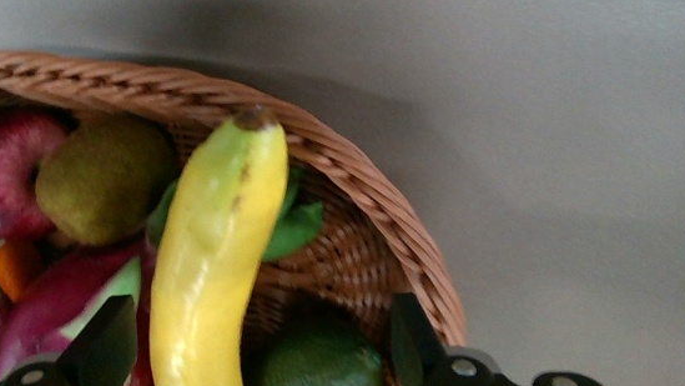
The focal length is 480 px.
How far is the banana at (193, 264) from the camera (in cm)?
18.8
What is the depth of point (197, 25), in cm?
25.8
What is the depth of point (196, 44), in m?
0.262
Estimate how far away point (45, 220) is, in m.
0.251
